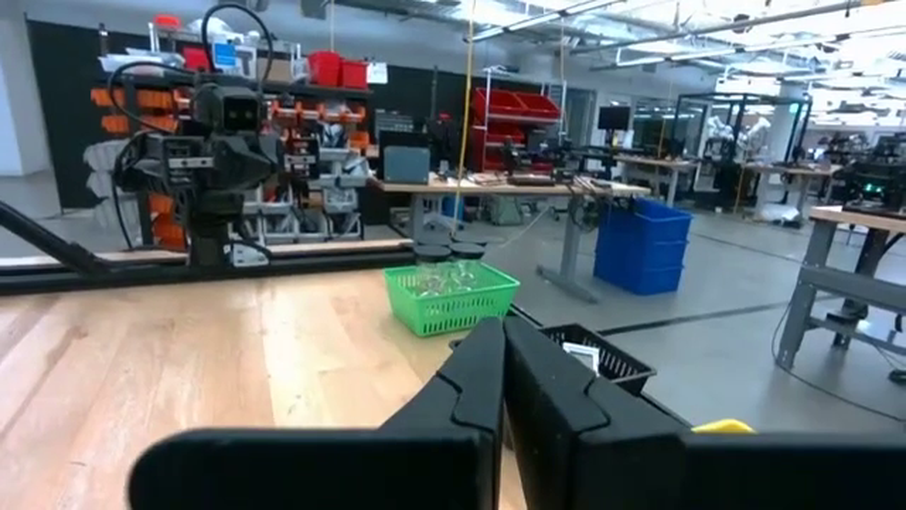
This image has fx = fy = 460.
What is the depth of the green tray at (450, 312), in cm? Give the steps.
Physical span: about 15.8 cm
Edges: (391, 302), (512, 298)
Apparent span = sqrt((512 - 391)^2 + (302 - 298)^2) = 121 px
Depth = focal length * physical span / apparent span = 460 * 15.8 / 121 = 60.1 cm
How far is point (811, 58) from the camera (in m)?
5.150
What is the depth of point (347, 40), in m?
4.777
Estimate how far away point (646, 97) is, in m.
5.514
